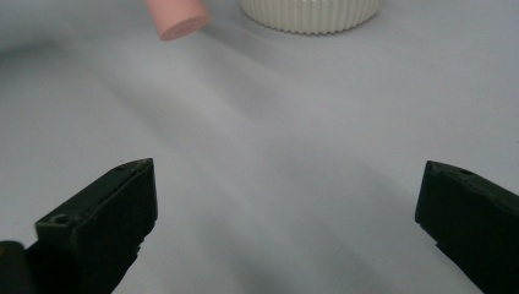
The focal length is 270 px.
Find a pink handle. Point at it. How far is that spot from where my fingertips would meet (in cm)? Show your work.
Where the fingertips would meet: pixel (280, 162), depth: about 11.2 cm
Pink handle: pixel (179, 15), depth: about 13.7 cm
Forward = object depth - fingertip depth = 13.7 - 11.2 = 2.5 cm
Right of the fingertips: about -5.0 cm
Down from the fingertips: about -7.5 cm
Straight-line distance = sqrt(forward^2 + right^2 + down^2) = sqrt(2.5^2 + (-5.0)^2 + (-7.5)^2) = 9.4 cm
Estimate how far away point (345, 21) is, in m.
0.228
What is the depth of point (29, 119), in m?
0.213
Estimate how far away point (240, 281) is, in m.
0.119
